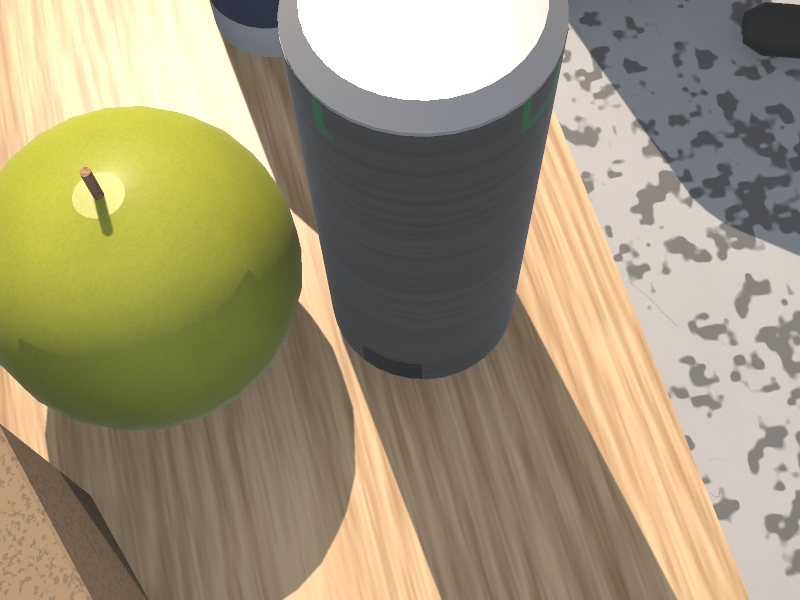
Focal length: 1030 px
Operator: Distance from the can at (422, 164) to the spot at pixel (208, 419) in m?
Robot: 0.135m.
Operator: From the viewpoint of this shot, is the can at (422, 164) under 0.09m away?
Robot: No.
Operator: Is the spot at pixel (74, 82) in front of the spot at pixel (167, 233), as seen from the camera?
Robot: No.
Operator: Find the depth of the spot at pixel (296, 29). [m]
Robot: 0.183m.
